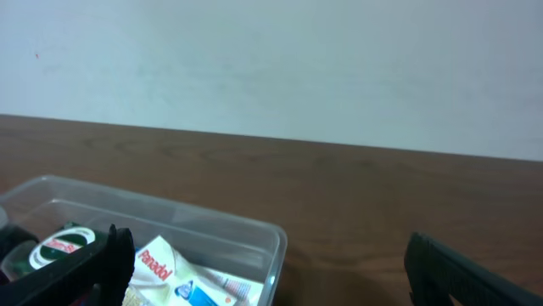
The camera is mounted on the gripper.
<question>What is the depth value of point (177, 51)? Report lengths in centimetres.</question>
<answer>59.4 centimetres.</answer>
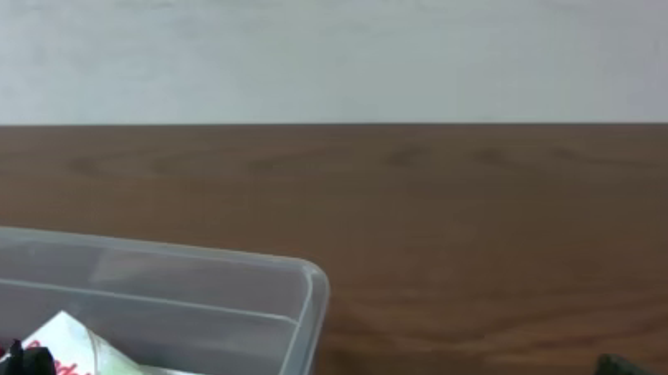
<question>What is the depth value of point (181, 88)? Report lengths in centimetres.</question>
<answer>61.4 centimetres.</answer>
